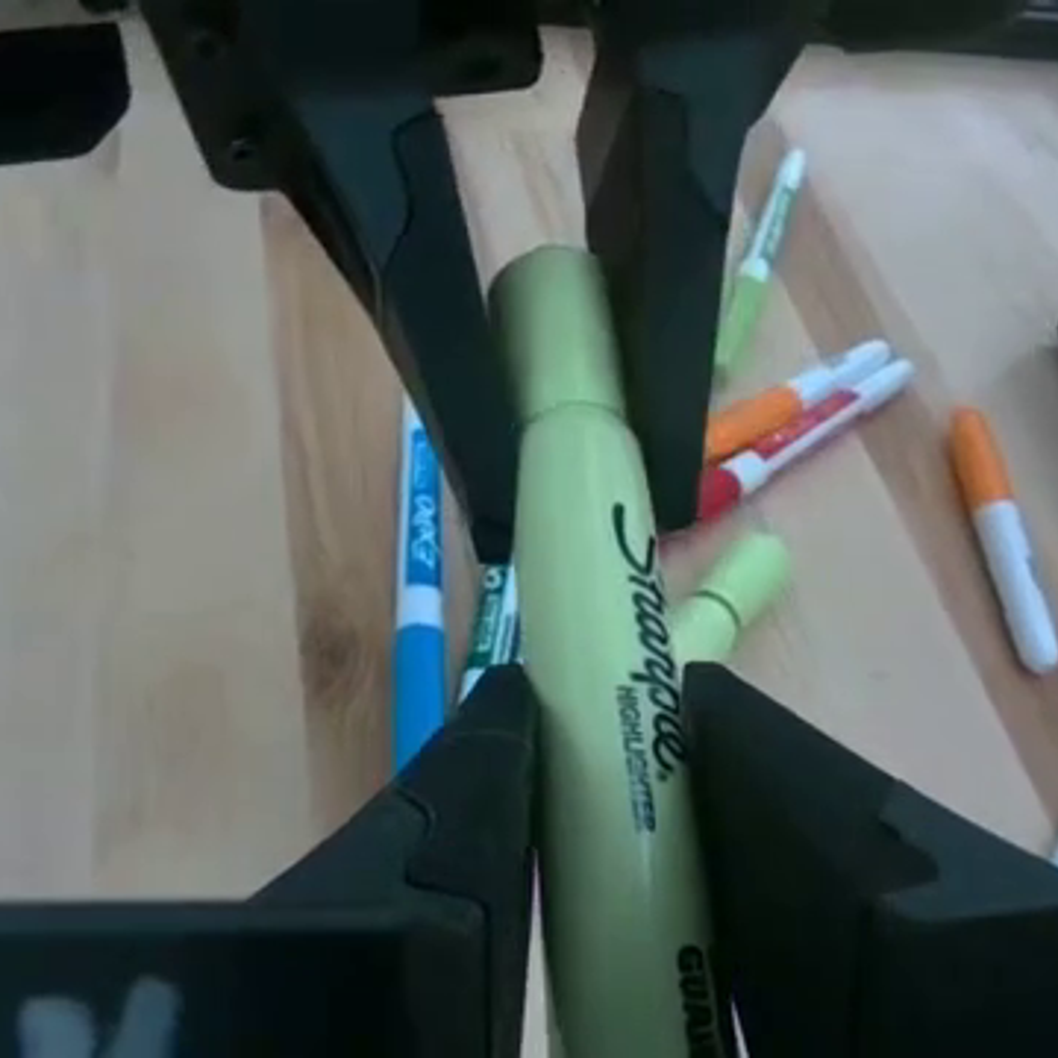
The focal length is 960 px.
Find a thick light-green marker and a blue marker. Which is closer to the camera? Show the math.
Thick light-green marker: pixel (642, 1009), depth ≈ 8.0 cm
Blue marker: pixel (418, 692), depth ≈ 21.2 cm
Comparison: 8.0 < 21.2
Closer: thick light-green marker
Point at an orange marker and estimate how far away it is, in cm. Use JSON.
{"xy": [759, 412], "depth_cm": 27.9}
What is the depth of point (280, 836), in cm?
19.8
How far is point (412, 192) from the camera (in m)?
0.108
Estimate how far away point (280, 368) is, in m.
0.270
